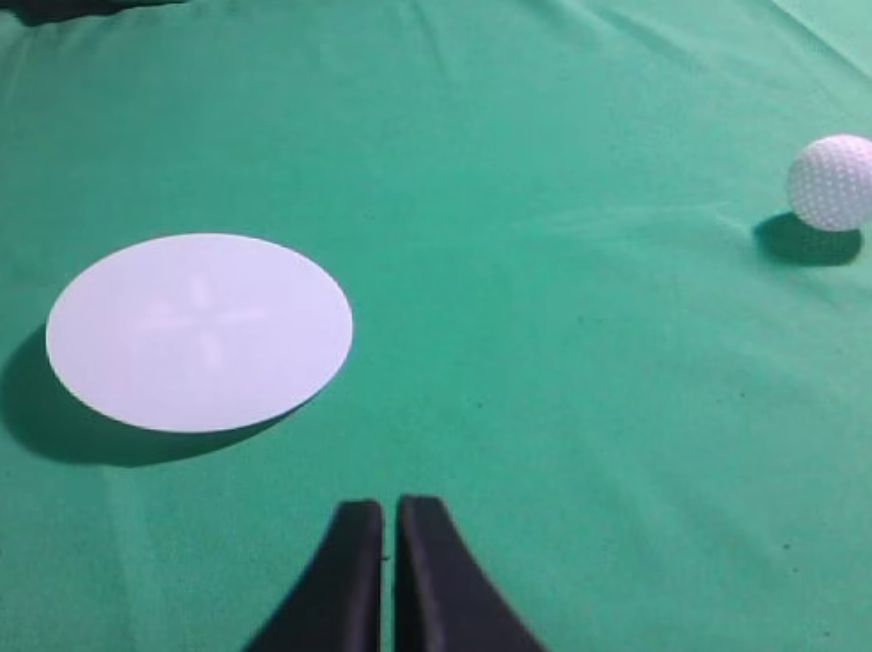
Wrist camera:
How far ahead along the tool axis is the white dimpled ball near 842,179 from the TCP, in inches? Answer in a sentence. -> To be level with the white dimpled ball near 842,179, the gripper must still advance 9.7 in.
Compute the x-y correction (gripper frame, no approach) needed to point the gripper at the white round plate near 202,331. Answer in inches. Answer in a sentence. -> To line the gripper up with the white round plate near 202,331 in its own frame, it should move 2.8 in to the left and 1.9 in down.
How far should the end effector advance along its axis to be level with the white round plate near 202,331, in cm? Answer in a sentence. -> The axial distance from the jaws to the white round plate near 202,331 is 21.8 cm.
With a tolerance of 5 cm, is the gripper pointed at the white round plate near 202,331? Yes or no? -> no
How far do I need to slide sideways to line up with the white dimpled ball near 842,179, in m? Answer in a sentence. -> The sideways correction needed to align the end effector with the white dimpled ball near 842,179 is 0.180 m to the right.
